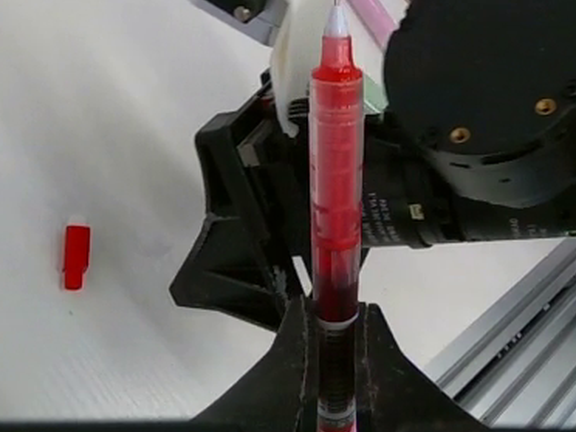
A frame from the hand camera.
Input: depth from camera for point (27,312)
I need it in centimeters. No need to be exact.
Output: Roughly 32 cm.
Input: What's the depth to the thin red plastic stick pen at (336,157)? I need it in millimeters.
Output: It's about 103 mm away.
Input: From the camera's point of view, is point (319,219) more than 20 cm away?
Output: no
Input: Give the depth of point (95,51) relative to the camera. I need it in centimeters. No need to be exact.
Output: Close to 40 cm.
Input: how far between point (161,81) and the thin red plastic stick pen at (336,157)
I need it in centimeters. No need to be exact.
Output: I'd say 33 cm.
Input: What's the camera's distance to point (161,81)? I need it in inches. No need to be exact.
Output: I'd estimate 16 in.
